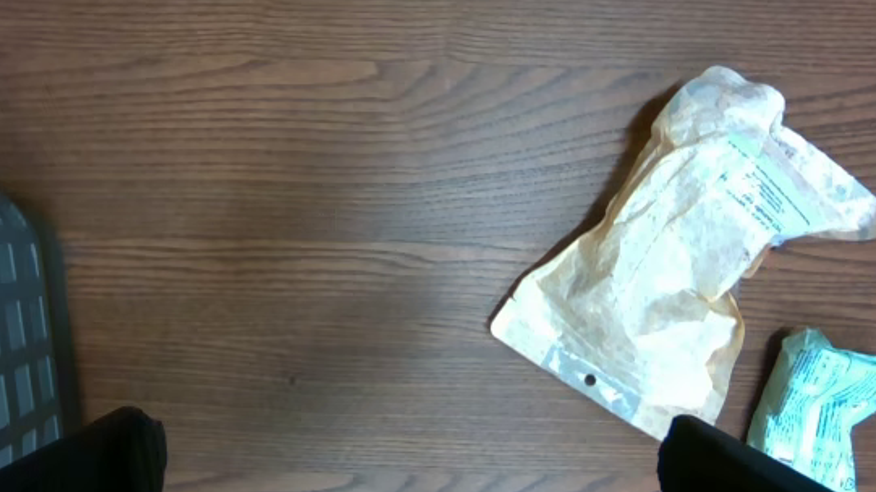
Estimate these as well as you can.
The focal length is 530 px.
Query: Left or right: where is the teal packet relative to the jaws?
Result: right
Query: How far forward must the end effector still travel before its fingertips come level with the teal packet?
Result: approximately 19.7 centimeters
